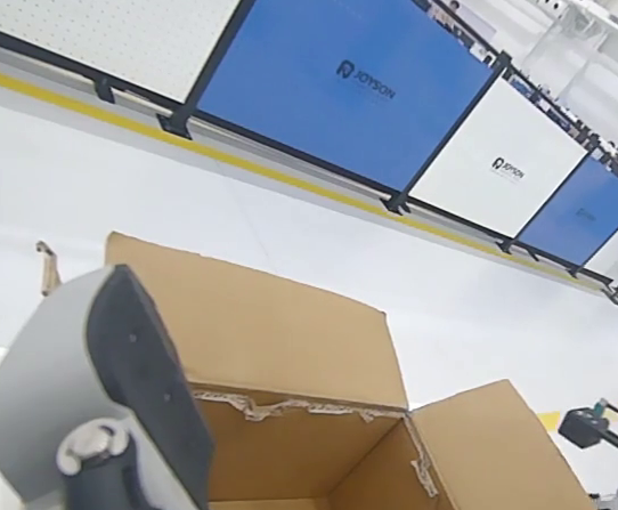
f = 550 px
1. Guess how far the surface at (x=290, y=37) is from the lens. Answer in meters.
2.48 m
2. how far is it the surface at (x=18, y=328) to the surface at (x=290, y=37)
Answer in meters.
1.70 m
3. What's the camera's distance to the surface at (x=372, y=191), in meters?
3.52 m
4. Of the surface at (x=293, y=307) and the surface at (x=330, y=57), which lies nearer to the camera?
the surface at (x=293, y=307)
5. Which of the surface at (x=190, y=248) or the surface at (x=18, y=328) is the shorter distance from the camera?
the surface at (x=18, y=328)
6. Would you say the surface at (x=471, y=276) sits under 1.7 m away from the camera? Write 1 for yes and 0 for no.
0
